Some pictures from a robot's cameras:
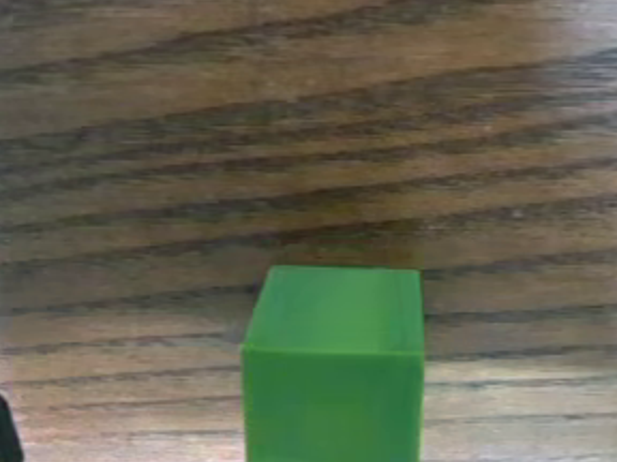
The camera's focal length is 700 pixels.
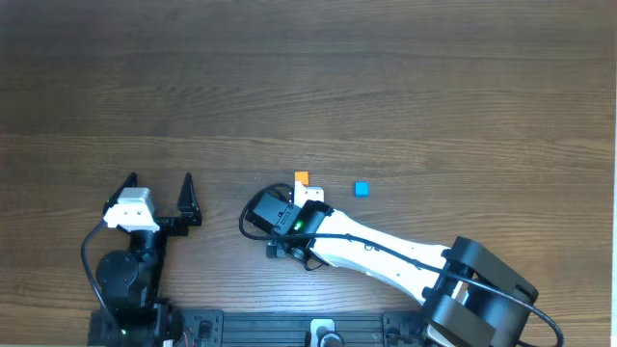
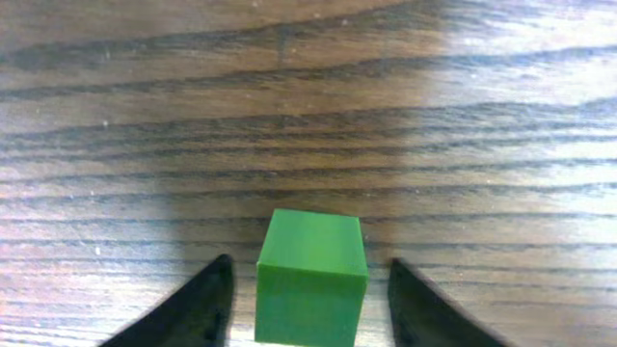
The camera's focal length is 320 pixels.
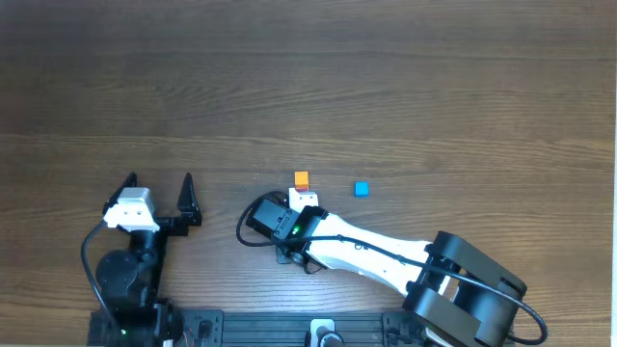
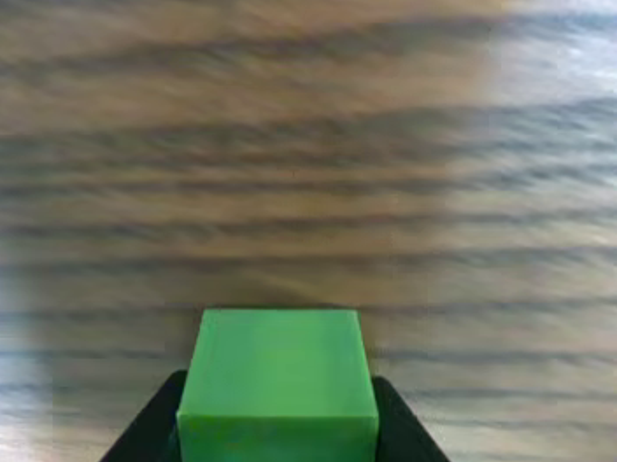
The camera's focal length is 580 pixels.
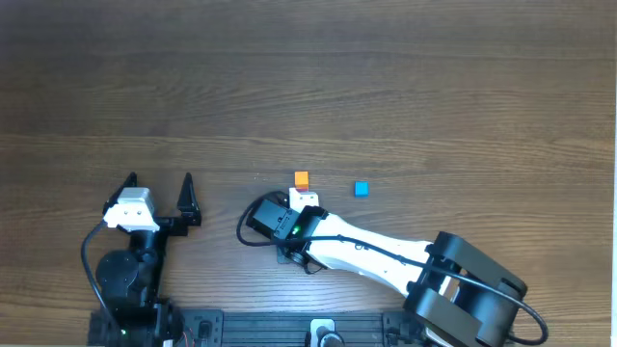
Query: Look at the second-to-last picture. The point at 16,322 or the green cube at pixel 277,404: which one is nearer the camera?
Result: the green cube at pixel 277,404
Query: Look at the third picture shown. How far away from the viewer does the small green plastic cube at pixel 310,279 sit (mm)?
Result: about 75 millimetres
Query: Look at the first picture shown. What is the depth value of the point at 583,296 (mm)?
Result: about 117 millimetres
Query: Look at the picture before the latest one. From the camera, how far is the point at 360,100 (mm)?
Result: about 84 millimetres
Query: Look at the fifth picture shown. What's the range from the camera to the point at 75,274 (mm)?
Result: about 94 millimetres
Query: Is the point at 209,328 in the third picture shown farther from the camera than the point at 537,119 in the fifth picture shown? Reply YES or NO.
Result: NO
